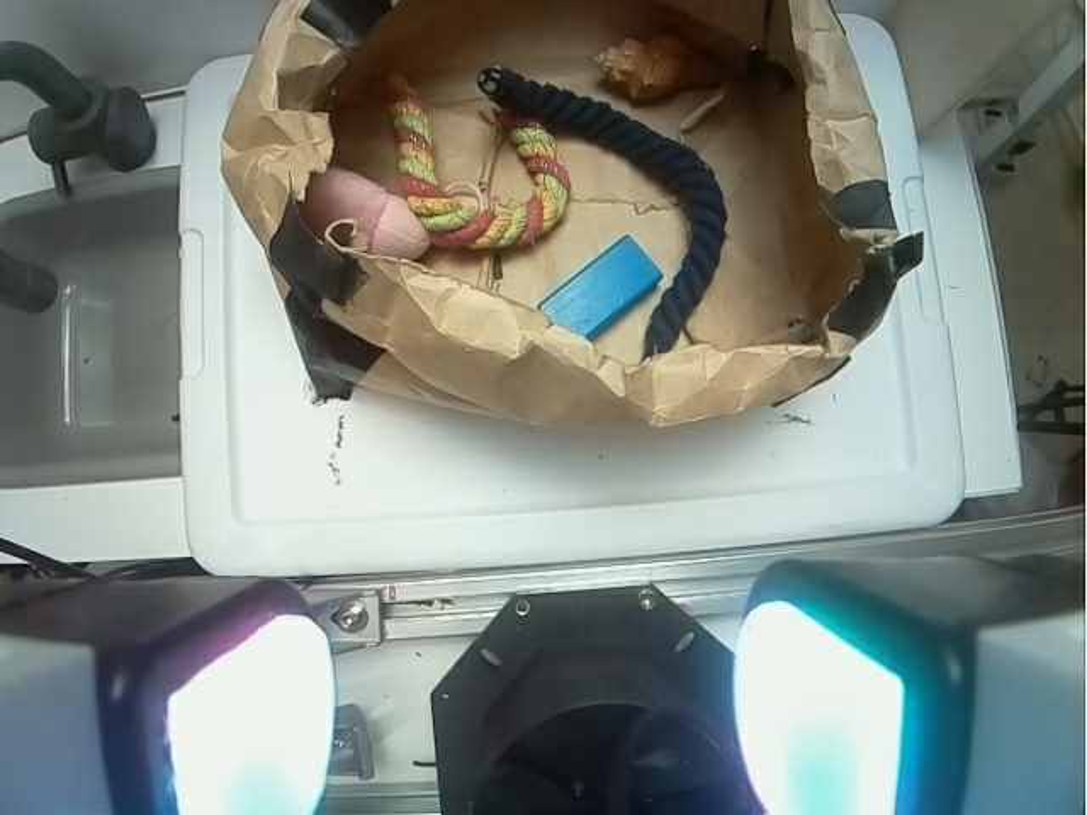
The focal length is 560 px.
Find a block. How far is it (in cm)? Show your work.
Pixel: (600, 286)
Edges: (583, 269), (621, 315)
Size in pixels = sqrt((621 - 583)^2 + (315 - 269)^2) = 60 px
Physical size ≈ 3.0 cm
Depth = focal length * physical size / size in pixels = 560 * 3.0 / 60 = 28.0 cm
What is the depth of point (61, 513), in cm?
30.2
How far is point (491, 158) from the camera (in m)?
0.30
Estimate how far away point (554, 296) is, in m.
0.29
